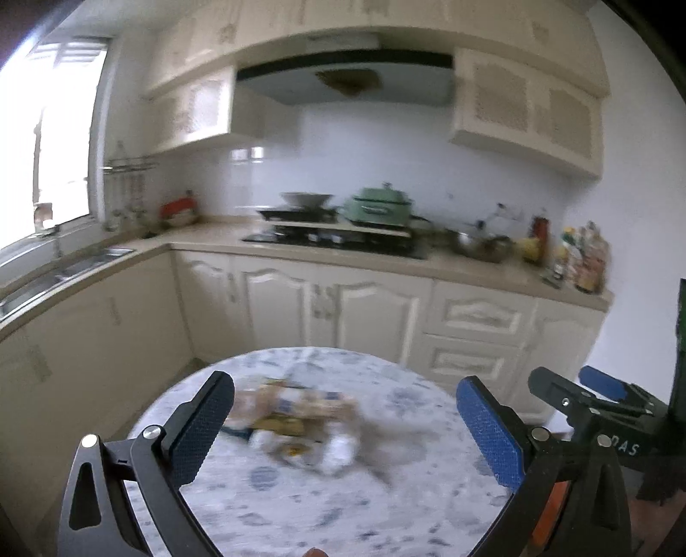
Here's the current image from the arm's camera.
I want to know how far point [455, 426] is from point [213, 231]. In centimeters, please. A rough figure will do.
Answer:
~144 cm
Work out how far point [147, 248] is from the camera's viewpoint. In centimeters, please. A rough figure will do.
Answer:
~104 cm
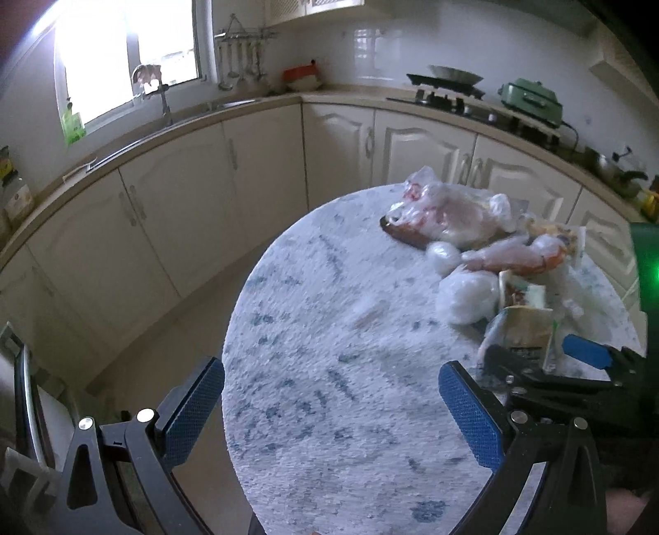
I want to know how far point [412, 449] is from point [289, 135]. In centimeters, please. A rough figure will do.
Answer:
~129 cm
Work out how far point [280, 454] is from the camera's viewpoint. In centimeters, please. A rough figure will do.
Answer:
~15 cm
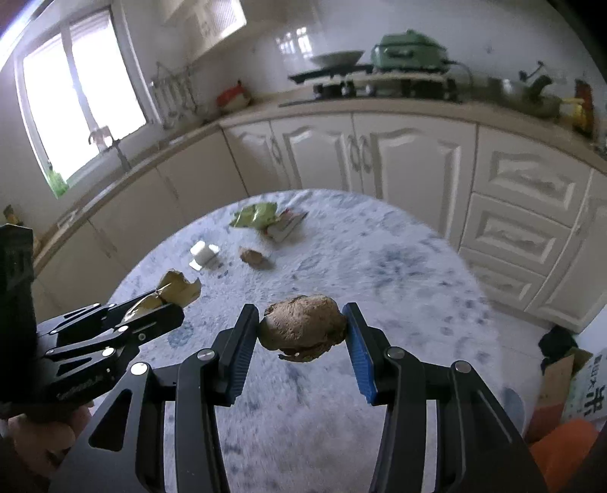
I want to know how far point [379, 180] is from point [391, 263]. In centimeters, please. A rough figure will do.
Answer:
~62 cm
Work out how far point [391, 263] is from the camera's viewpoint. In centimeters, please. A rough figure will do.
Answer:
~25 cm
